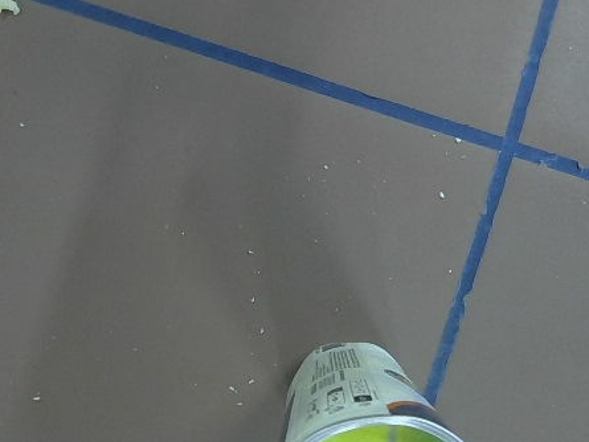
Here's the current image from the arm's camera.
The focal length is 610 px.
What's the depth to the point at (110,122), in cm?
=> 41cm.
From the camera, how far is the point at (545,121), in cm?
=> 40cm.
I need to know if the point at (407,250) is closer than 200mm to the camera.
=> No.
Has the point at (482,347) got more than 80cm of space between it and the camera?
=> No.
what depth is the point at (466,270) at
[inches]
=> 16in.
